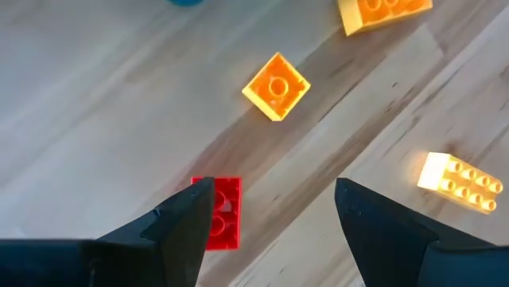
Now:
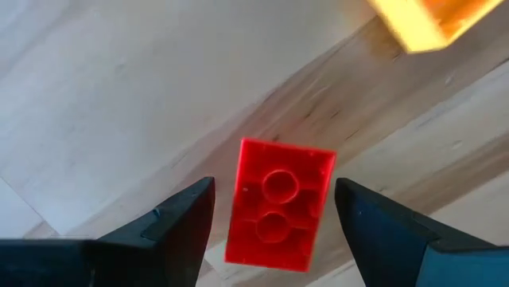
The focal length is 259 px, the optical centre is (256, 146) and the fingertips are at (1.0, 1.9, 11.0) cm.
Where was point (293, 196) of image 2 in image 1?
[223, 205]
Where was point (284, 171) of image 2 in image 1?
[217, 192]
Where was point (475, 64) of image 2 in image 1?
[307, 123]
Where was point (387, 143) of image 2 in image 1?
[274, 169]
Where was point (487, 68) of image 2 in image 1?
[314, 123]
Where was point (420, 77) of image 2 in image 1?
[283, 132]
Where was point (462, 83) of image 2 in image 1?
[304, 132]
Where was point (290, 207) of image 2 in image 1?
[224, 212]
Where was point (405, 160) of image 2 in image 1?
[286, 177]
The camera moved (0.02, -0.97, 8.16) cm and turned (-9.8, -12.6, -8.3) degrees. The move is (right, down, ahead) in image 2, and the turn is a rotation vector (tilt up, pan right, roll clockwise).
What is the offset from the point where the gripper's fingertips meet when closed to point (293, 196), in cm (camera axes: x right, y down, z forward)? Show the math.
Same point in image 1: (223, 205)
Lens distortion: small
Without the rotation = (223, 205) rotated by (9.8, 12.6, 8.3) degrees = (275, 158)
Parallax in y = 158 − 196 = -38 px
Pixels from centre = 158 − 146 = 12 px
Depth = (focal length × move down − pixels from centre × move ahead) / parallax = (259 × (-0.97) − 12 × 8.16) / (-38) = (-251.23 − 97.92) / (-38) = -349.15 / (-38) = 9.2 cm
Right of the camera = (x − centre x) × depth / focal length = (293 − 256) × 9.2 / 259 = 1.3 cm
Down from the camera = (y − centre y) × depth / focal length = (196 − 146) × 9.2 / 259 = 1.8 cm
From the fingertips = (right, down, depth) − fingertips = (1.3, 1.8, 9.2) − (1.0, 1.9, 11.0) = (0.3, -0.1, -1.8) cm
Is that point where the fingertips would close? yes
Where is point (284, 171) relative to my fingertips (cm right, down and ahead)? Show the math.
Same point in image 1: (217, 192)
Lens distortion: small
Without the rotation = (217, 192) rotated by (9.8, 12.6, 8.3) degrees = (271, 145)
Parallax in y = 145 − 171 = -26 px
Pixels from centre = 145 − 146 = -1 px
Depth = (focal length × move down − pixels from centre × move ahead) / parallax = (259 × (-0.97) − (-1) × 8.16) / (-26) = (-251.23 − (-8.16)) / (-26) = -243.07 / (-26) = 9.3 cm
Right of the camera = (x − centre x) × depth / focal length = (284 − 256) × 9.3 / 259 = 1.0 cm
Down from the camera = (y − centre y) × depth / focal length = (171 − 146) × 9.3 / 259 = 0.9 cm
From the fingertips = (right, down, depth) − fingertips = (1.0, 0.9, 9.3) − (1.0, 1.9, 11.0) = (0.0, -1.0, -1.7) cm
Is that point where the fingertips would close? maybe
